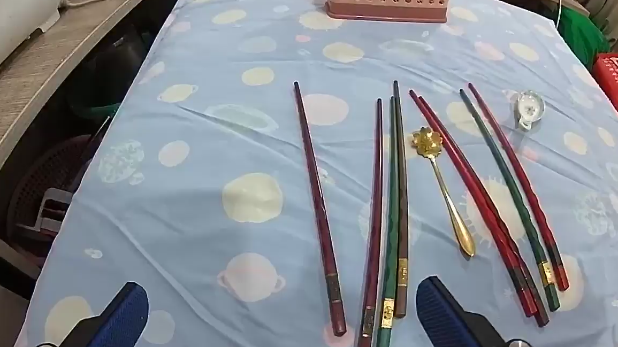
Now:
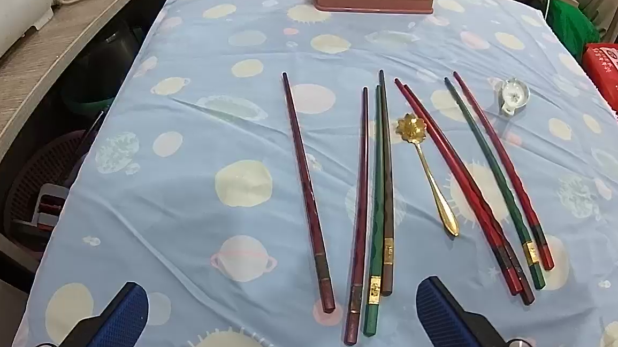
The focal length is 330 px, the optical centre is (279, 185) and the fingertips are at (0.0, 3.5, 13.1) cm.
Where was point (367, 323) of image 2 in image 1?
out of view
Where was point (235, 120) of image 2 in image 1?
[244, 130]
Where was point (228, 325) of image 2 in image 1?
[233, 346]
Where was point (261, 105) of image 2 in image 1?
[271, 115]
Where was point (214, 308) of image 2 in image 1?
[219, 328]
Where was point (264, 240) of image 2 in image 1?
[273, 258]
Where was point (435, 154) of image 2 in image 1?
[450, 170]
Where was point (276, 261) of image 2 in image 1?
[285, 281]
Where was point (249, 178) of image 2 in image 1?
[258, 192]
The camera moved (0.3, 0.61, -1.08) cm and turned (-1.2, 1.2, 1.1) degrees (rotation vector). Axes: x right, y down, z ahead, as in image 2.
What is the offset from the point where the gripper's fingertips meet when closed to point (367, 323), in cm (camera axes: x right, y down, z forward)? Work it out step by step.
Same point in image 1: out of view, so can't triangulate
Depth ≈ 18.8 cm
Right of the camera ≈ 5.5 cm
Down from the camera ≈ 8.7 cm
Offset = (right, down, depth) - fingertips = (5.5, 8.7, 18.8) - (0.0, 3.5, 13.1) = (5.5, 5.2, 5.7) cm
If I closed now, would that point be between the fingertips? no
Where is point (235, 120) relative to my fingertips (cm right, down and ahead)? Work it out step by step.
Same point in image 1: (244, 130)
Lens distortion: small
Corrected for the turn = (244, 130) rotated by (1.2, -1.2, -1.1) degrees = (236, 123)
Shift in y = 123 - 120 = 3 px, too small to triangulate
Depth ≈ 30.0 cm
Right of the camera = (x - centre x) · depth / focal length = (235 - 279) · 30.0 / 330 = -4.0 cm
Down from the camera = (y - centre y) · depth / focal length = (120 - 185) · 30.0 / 330 = -5.9 cm
Offset = (right, down, depth) - fingertips = (-4.0, -5.9, 30.0) - (0.0, 3.5, 13.1) = (-4.0, -9.4, 16.9) cm
If I closed now, would that point be between the fingertips? no
